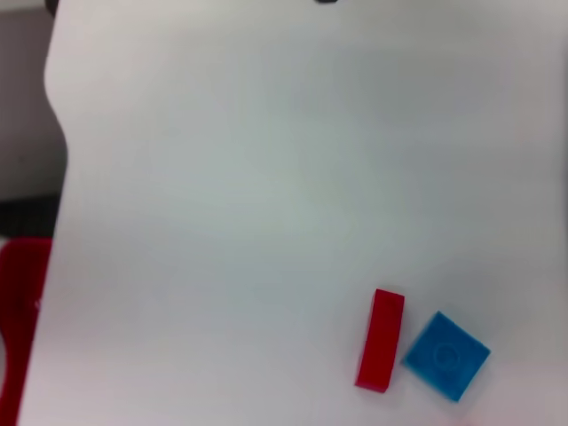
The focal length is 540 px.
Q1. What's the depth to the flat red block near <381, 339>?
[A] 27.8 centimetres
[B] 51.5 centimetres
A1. A

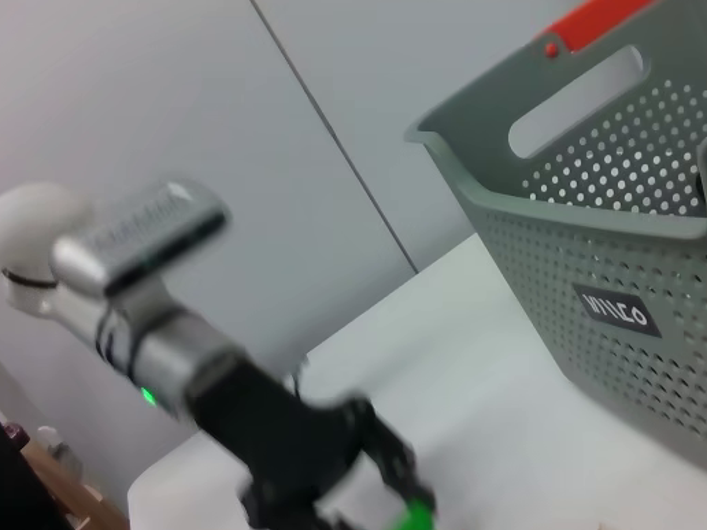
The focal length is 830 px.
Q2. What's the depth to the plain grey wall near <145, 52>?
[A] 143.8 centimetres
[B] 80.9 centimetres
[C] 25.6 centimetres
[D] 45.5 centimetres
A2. B

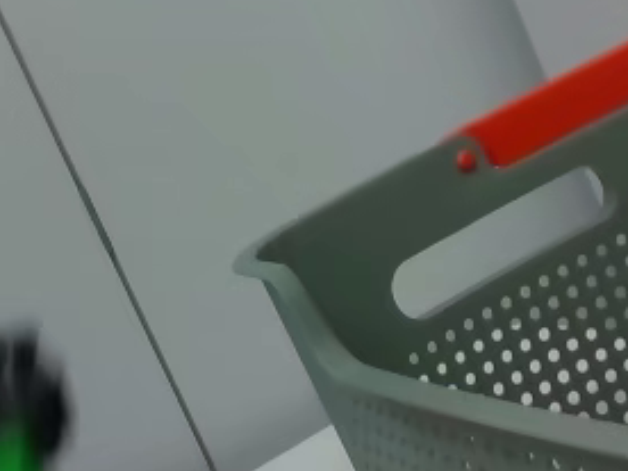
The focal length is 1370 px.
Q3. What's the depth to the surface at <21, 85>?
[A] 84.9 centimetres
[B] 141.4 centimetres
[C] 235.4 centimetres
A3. A

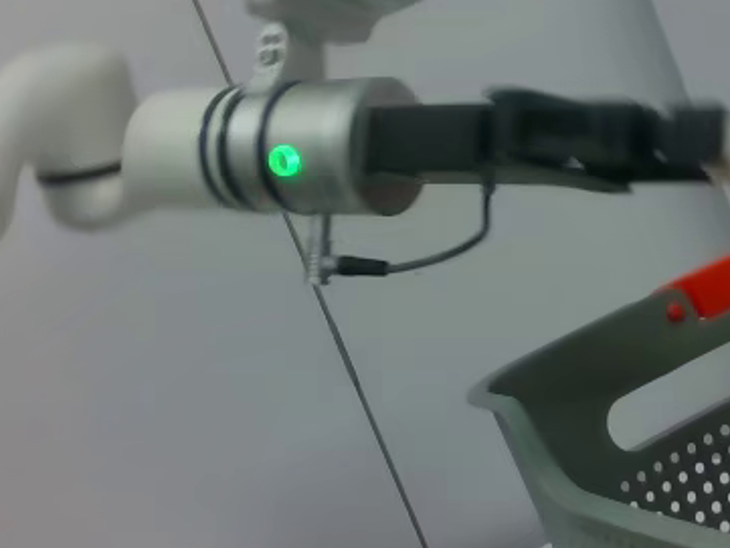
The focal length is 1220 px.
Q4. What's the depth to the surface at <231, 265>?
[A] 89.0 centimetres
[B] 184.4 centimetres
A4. A

